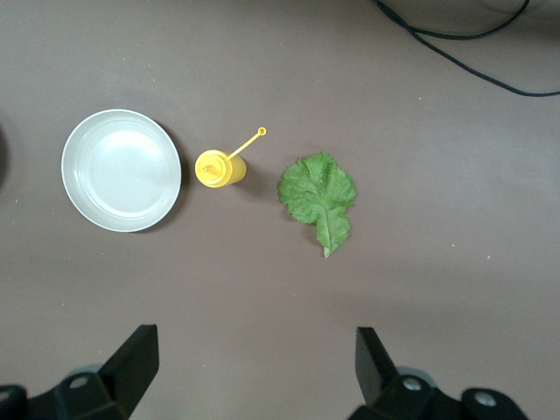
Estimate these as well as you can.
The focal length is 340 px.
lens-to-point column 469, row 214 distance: 560 millimetres.
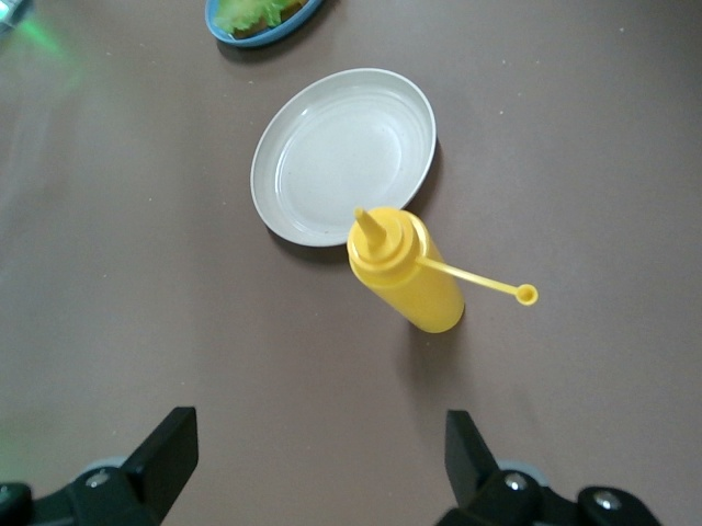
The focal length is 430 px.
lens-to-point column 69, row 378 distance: 493 millimetres.
